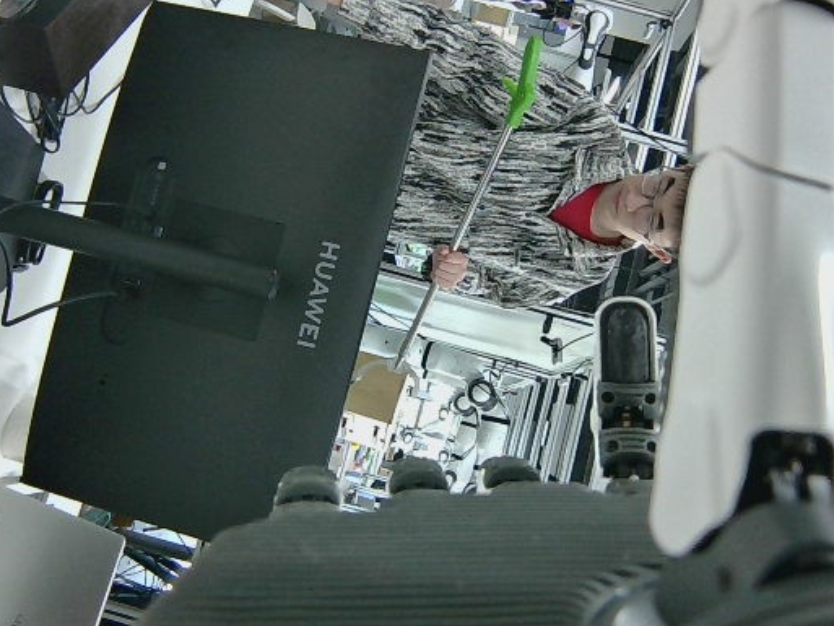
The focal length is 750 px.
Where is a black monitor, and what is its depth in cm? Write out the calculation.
Location: (259, 135)
Edge pixels: (158, 524), (285, 28)
Size in pixels = sqrt((285 - 158)**2 + (524 - 28)**2) = 512 px
Real size ~ 52.8 cm
Depth = focal length * real size / size in pixels = 750 * 52.8 / 512 = 77.3 cm
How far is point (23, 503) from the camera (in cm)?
90.8
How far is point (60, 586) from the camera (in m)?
0.858
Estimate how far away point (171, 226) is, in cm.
77.6
